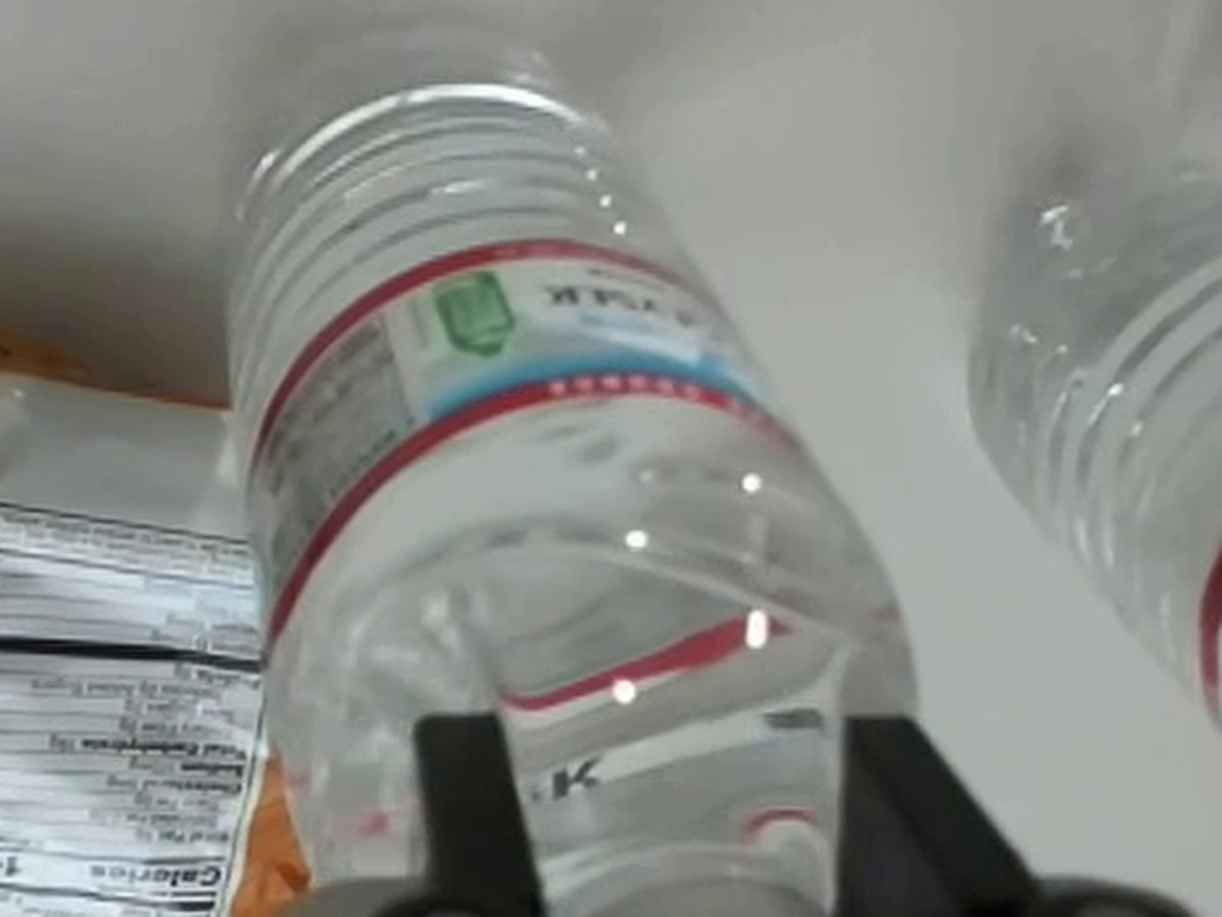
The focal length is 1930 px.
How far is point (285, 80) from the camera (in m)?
0.306
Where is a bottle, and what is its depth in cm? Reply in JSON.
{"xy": [566, 558], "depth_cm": 18.6}
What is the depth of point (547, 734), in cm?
17.6
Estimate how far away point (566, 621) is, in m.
0.183
